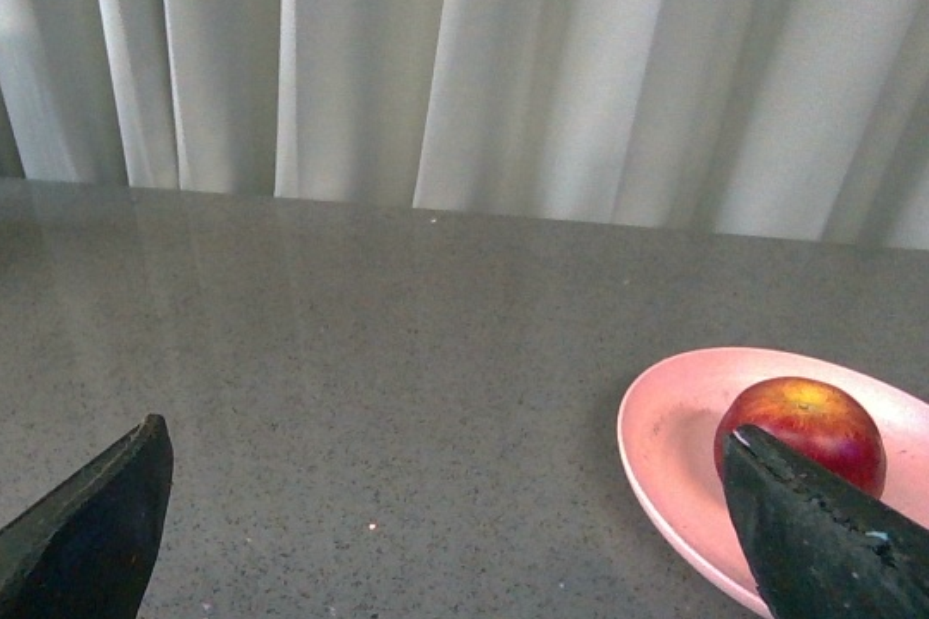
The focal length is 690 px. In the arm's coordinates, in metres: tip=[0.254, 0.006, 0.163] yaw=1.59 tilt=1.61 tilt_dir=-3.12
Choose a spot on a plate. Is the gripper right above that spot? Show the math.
Plate: pixel (673, 465)
Spot straight below the gripper: below the image
Offset right in the image ≈ 0.182 m
Offset up in the image ≈ 0.245 m
Image right, in the arm's axes = (cos(yaw), sin(yaw)) = (cos(1.59), sin(1.59)) = (-0.019, 1.000)
Image up, in the arm's axes = (-sin(yaw), cos(yaw)) = (-1.000, -0.019)
Move = offset right · image right + offset up · image up = 0.182 · (-0.019, 1.000) + 0.245 · (-1.000, -0.019) = (-0.248, 0.177) m
Goal = tip + move = (0.254, 0.006) + (-0.248, 0.177) = (0.006, 0.183) m
Length of the move = √((-0.248)² + 0.177²) = 0.305 m
Lined up (within 0.02 m)? 0.305 ≥ 0.02, so no
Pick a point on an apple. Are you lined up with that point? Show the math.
Apple: pixel (804, 425)
Spot straight below the gripper: below the image
Offset right in the image ≈ 0.220 m
Offset up in the image ≈ 0.204 m
Image right, in the arm's axes = (cos(yaw), sin(yaw)) = (cos(1.59), sin(1.59)) = (-0.019, 1.000)
Image up, in the arm's axes = (-sin(yaw), cos(yaw)) = (-1.000, -0.019)
Move = offset right · image right + offset up · image up = 0.220 · (-0.019, 1.000) + 0.204 · (-1.000, -0.019) = (-0.208, 0.216) m
Goal = tip + move = (0.254, 0.006) + (-0.208, 0.216) = (0.046, 0.222) m
Length of the move = √((-0.208)² + 0.216²) = 0.300 m
Lined up (within 0.02 m)? 0.300 ≥ 0.02, so no
